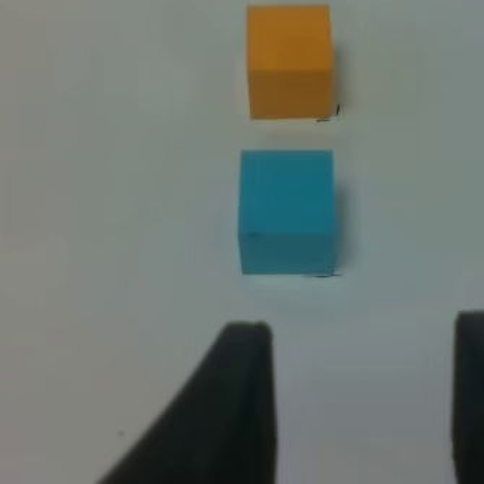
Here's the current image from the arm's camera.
For alignment with the blue cube located at (288, 210), the direction of travel is left.
The off-center distance of the orange cube located at (291, 59) from the gripper centerline is ten millimetres to the left.
The distance from the camera to the orange cube located at (291, 59) is four hundred eleven millimetres.
Moving straight along its axis, the tool tip reaches the level of the blue cube located at (288, 210) after two hundred twenty-seven millimetres.
